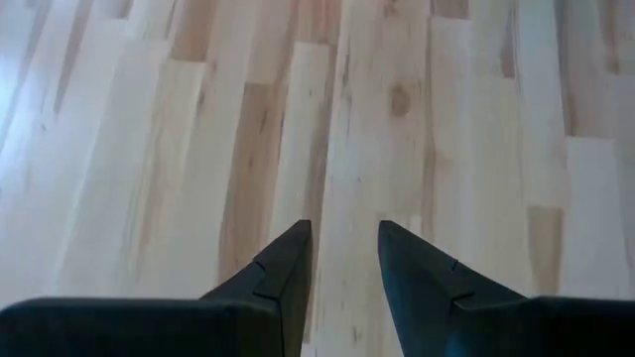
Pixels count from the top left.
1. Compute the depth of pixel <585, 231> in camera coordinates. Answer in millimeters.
278mm
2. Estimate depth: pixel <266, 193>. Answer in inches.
11.4in
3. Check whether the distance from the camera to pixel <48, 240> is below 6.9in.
no
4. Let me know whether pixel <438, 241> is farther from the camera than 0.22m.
yes
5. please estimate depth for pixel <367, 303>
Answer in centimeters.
26.8cm
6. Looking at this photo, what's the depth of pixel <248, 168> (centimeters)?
29.6cm
